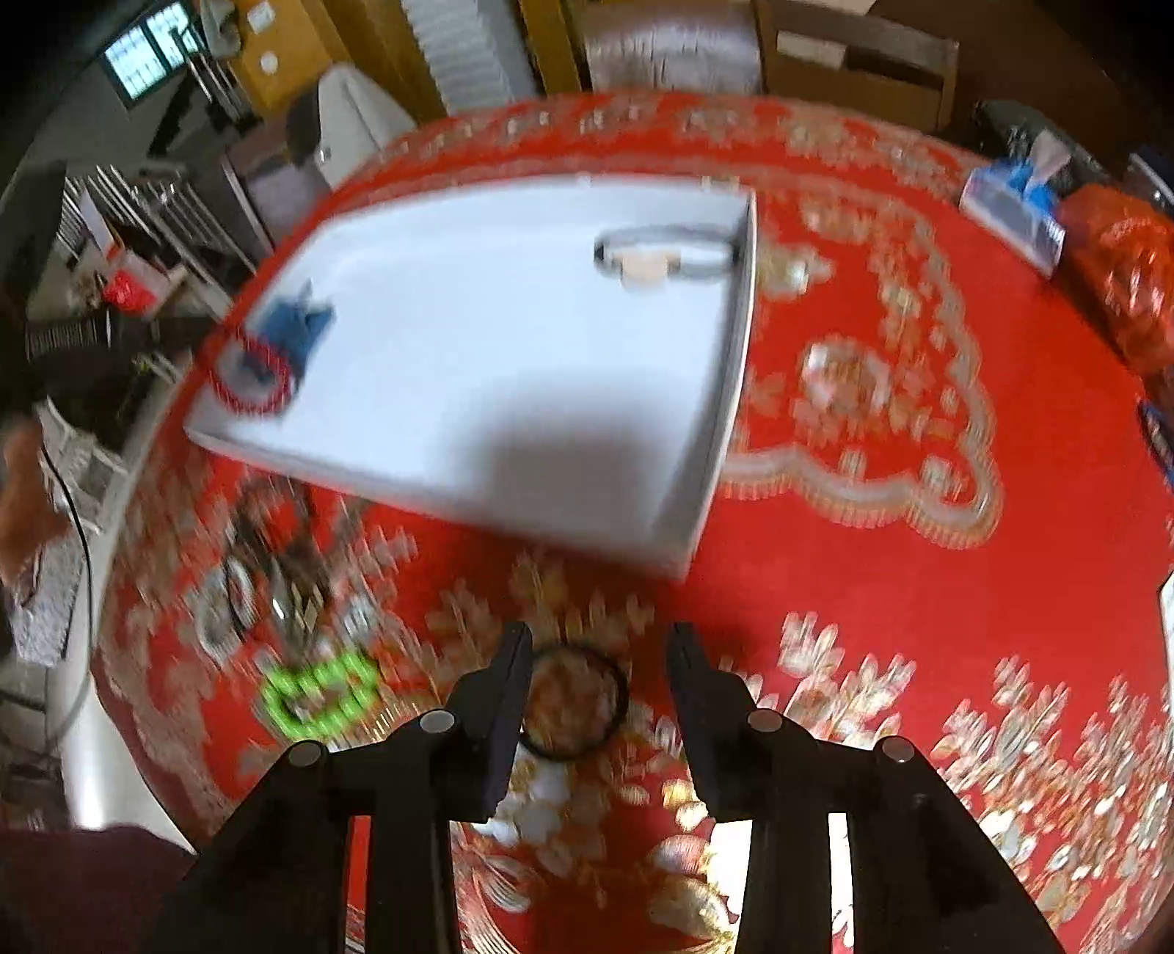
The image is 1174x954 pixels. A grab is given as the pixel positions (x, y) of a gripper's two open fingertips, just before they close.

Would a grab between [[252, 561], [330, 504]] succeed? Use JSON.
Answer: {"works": false, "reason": "misses"}

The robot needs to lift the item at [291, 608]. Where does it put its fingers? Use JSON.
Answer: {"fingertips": [[288, 553], [320, 661]]}

